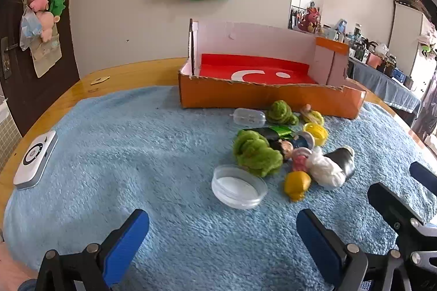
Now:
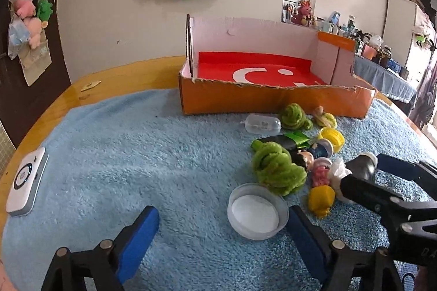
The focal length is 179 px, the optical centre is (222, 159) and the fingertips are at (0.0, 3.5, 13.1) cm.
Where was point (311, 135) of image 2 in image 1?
[297, 130]
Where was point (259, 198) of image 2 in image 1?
[239, 178]
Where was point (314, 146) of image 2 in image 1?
[295, 138]
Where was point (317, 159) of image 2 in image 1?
[297, 149]
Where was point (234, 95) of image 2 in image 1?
[226, 91]
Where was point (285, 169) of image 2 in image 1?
[261, 152]
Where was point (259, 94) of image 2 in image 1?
[247, 90]
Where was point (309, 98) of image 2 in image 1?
[298, 96]
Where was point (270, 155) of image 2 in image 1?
[247, 141]
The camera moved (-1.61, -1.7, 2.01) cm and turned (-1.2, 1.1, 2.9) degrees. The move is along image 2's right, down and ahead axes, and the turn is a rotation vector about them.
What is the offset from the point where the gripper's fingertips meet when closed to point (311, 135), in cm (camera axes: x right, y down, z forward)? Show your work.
In image 1: (297, 130)
Lens distortion: too large to triangulate
Estimated depth: about 18.1 cm
Right of the camera: about 10.0 cm
Down from the camera: about -2.7 cm
From the fingertips = (right, down, depth) - fingertips = (10.0, -2.7, 18.1) - (0.0, 3.5, 13.1) = (10.0, -6.2, 5.0) cm
Would closing now pinch that exact spot? no
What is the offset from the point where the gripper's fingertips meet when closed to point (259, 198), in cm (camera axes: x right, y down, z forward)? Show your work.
In image 1: (239, 178)
Lens distortion: small
Without the rotation = (239, 178) rotated by (1.2, -1.1, -2.9) degrees = (236, 173)
Parallax in y = 173 - 198 = -25 px
Pixels from centre = 173 - 159 = 14 px
Depth = (focal length * move down - pixels from centre * move ahead) / parallax = (179 * (-1.7) - 14 * 2.01) / (-25) = (-304.3 - 28.14) / (-25) = -332.44 / (-25) = 13.3 cm
Right of the camera = (x - centre x) * depth / focal length = (259 - 222) * 13.3 / 179 = 2.7 cm
Down from the camera = (y - centre y) * depth / focal length = (198 - 159) * 13.3 / 179 = 2.9 cm
From the fingertips = (right, down, depth) - fingertips = (2.7, 2.9, 13.3) - (0.0, 3.5, 13.1) = (2.7, -0.6, 0.2) cm
Would closing now pinch that exact spot? maybe
